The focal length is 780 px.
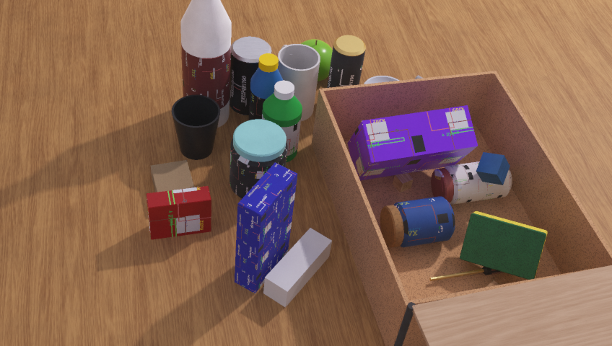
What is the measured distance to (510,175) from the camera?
1.20 meters

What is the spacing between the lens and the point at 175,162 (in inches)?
47.06

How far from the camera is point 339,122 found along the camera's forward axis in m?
1.25

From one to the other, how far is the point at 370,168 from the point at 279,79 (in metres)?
0.21

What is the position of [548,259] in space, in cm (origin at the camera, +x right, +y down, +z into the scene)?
(36.0, 12.8, 115.8)

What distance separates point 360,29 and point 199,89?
426 mm

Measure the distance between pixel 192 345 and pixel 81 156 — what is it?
0.38 meters

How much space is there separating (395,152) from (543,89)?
0.46 metres

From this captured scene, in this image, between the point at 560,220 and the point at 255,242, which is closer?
the point at 255,242

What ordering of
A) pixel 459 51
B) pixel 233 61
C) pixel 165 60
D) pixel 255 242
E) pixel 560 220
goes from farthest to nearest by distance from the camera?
pixel 459 51
pixel 165 60
pixel 233 61
pixel 560 220
pixel 255 242

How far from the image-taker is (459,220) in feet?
3.91

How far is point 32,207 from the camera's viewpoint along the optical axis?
1.14 meters

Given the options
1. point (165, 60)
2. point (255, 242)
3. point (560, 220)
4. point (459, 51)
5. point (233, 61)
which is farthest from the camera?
point (459, 51)

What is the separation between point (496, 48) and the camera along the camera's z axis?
4.947ft

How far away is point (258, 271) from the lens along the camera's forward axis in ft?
3.40

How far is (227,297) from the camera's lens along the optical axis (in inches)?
41.87

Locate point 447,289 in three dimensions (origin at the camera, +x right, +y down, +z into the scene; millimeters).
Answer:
(200, 165, 1103)

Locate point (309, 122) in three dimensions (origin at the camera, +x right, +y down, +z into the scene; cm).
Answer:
(0.7, -8.5, 131.6)

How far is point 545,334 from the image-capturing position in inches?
33.63

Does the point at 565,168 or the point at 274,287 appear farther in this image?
the point at 565,168

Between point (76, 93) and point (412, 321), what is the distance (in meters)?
0.70

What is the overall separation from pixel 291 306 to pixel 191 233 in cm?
18.6
